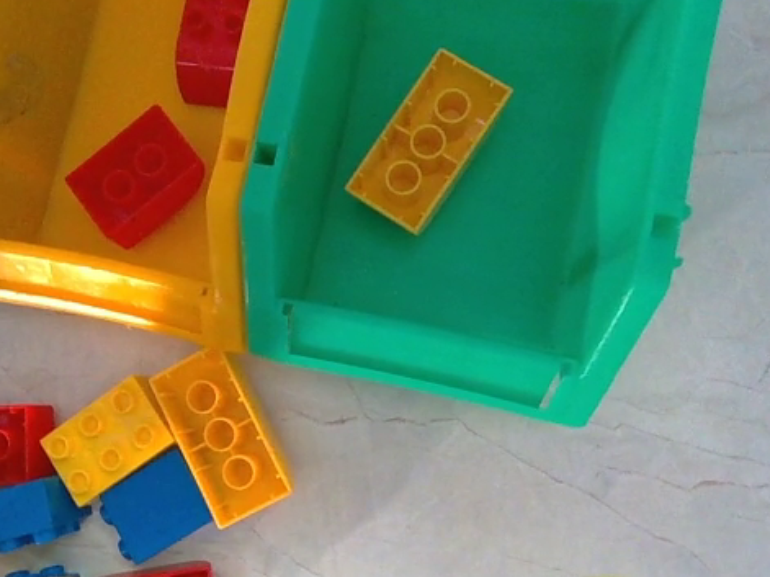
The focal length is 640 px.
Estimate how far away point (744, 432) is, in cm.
23.7
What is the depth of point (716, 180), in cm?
24.5
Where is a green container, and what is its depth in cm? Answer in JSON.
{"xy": [622, 219], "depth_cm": 19.1}
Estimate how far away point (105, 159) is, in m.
0.252
